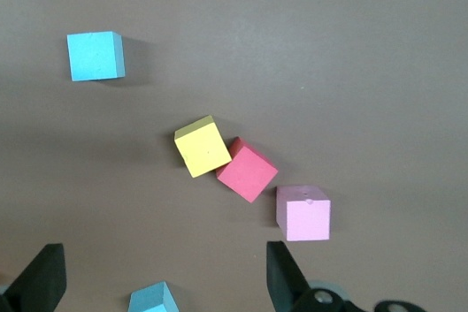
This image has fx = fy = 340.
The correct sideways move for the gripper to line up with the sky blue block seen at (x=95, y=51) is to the left.
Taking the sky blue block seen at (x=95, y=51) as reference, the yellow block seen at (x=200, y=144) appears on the right side in the photo.
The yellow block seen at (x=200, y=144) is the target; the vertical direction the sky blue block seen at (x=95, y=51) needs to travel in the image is down.
